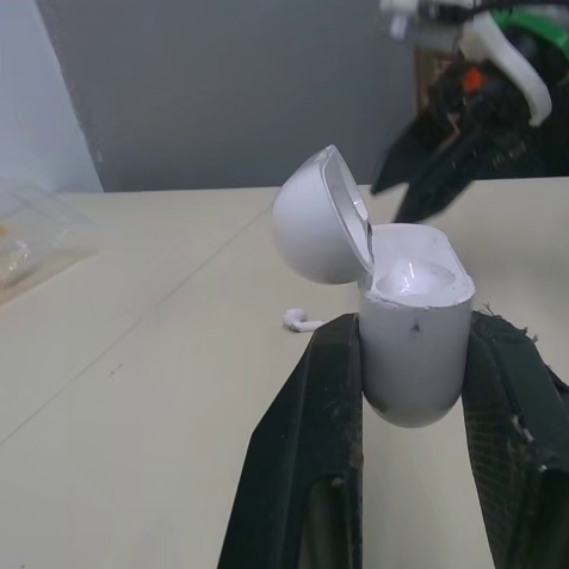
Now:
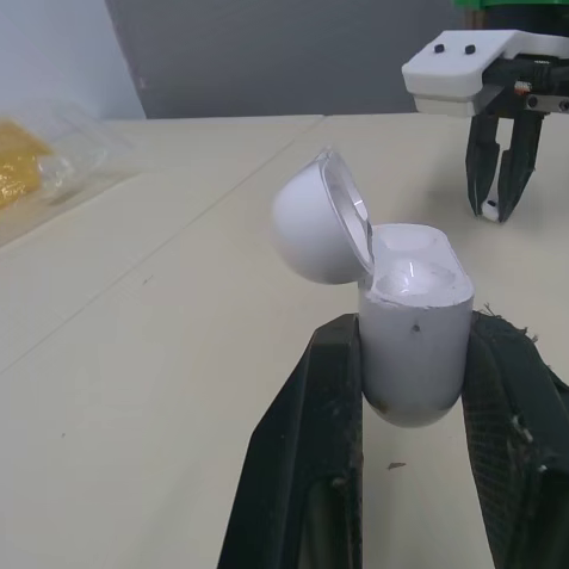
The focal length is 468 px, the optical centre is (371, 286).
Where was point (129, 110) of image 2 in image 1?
[85, 183]
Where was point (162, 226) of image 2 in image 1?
[127, 306]
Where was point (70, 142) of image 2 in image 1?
[26, 221]
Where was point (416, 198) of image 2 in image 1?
hidden
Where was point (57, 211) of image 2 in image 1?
[10, 294]
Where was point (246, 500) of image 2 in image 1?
on the gripper
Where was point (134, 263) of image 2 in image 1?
[98, 348]
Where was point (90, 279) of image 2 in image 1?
[50, 369]
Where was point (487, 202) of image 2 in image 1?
hidden
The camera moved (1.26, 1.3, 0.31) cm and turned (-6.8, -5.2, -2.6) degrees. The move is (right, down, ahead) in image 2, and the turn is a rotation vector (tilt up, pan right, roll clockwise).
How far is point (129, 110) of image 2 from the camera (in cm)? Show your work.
Same point in image 1: (85, 183)
Lens distortion: small
Corrected for the turn = (85, 183) rotated by (6.8, 5.2, 2.6) degrees = (138, 118)
Shift in x = 138 - 129 = 9 px, too small to triangulate
Depth by eye ≈ 79.2 cm
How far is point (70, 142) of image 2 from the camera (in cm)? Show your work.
Same point in image 1: (26, 221)
Lens distortion: too large to triangulate
Depth by eye ≈ 48.3 cm
